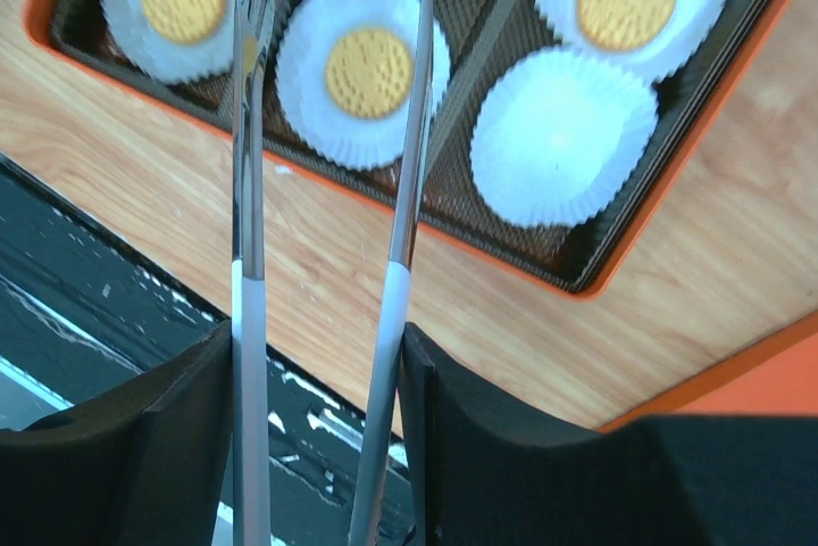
1. If a cloth is pulled across the picture starting from the right edge, which gets covered first: the cookie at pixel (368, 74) or the white pleated paper cup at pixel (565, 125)?
The white pleated paper cup
2. The arm sets a ruler down so it separates the white pleated paper cup from the cookie. Which side of the ruler is the cookie on in the image, right or left?
Left
